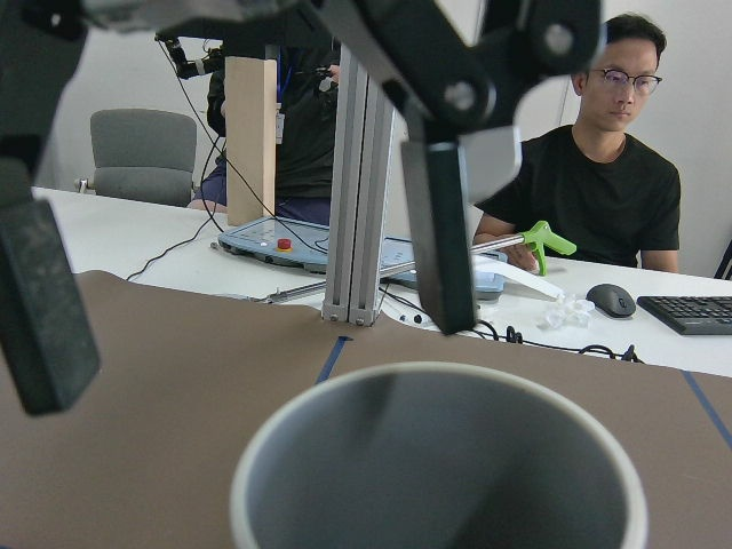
From where the picture was taken, the spot at <455, 530> is about 0.152 m away.
Between the spot at <410, 353> and the spot at <594, 58>, the one that lies farther from the camera is the spot at <410, 353>.
The spot at <26, 339> lies at roughly 0.105 m from the camera.
The distance from the spot at <396, 478> to the spot at <455, 530> is 0.024 m.
The spot at <623, 259> has a depth from the camera of 1.393 m.
The distance between the camera and the spot at <605, 84> comes out to 1.268 m.
From the look of it, the spot at <396, 478> is 0.148 m from the camera.
The distance of the spot at <26, 339> from the spot at <623, 259> is about 1.487 m.
